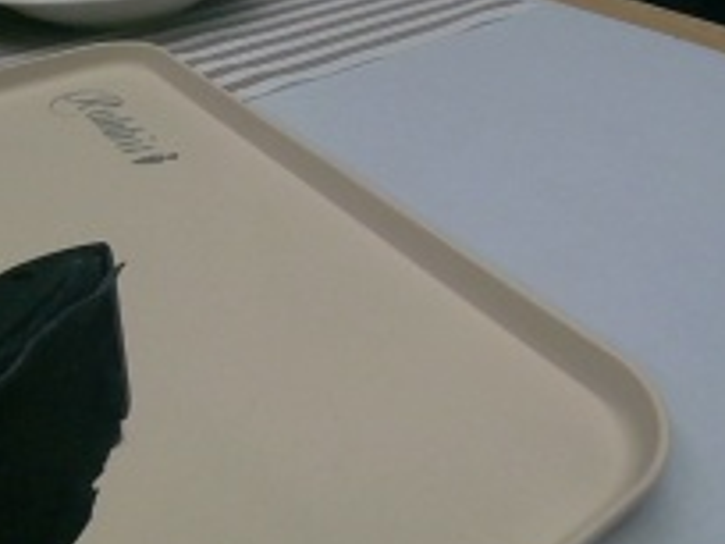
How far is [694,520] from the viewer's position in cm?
19.7

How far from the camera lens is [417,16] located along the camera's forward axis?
504mm

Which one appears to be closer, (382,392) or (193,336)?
(382,392)

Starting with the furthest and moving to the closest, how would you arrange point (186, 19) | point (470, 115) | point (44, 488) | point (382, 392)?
1. point (186, 19)
2. point (470, 115)
3. point (382, 392)
4. point (44, 488)

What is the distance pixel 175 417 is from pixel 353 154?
0.17 meters

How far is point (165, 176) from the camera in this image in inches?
13.33

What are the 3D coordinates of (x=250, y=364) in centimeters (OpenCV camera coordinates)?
(-3.4, 2.8, 24.4)

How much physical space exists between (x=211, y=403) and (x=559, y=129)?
0.23 m

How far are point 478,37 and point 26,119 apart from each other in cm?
26.2

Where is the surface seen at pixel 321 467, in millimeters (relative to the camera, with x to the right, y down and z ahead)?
(-10, 52, 212)

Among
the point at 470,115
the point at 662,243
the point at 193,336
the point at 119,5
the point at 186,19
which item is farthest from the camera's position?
the point at 186,19

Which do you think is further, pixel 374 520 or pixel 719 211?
pixel 719 211

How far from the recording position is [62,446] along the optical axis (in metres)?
0.07

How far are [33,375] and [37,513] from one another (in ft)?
0.04

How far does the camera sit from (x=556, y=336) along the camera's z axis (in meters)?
0.24

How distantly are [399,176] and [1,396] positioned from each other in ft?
0.93

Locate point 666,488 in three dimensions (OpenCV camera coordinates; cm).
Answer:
(8.1, 5.8, 20.5)

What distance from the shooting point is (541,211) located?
0.31 meters

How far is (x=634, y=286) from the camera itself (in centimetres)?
27.3

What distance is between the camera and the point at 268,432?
223 millimetres

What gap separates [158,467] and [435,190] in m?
0.17

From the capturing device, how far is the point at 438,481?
20.6 centimetres

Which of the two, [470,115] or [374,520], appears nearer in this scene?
[374,520]
